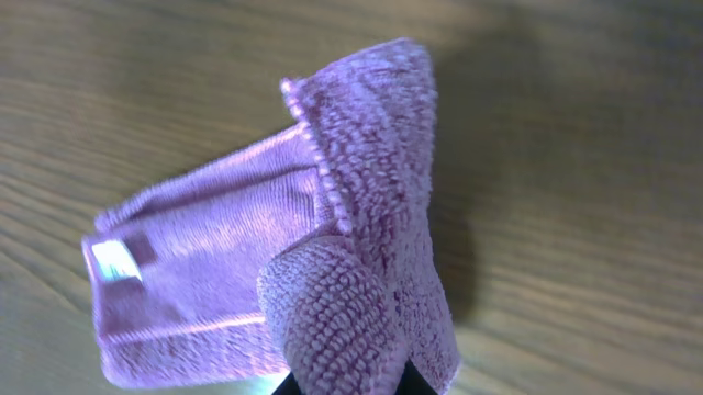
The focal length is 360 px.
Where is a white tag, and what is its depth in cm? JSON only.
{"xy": [118, 267], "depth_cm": 21.0}
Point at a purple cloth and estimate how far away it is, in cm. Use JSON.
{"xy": [293, 221], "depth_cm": 17.7}
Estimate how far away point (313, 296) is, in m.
0.08
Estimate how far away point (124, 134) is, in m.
0.22
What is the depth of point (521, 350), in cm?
16.3
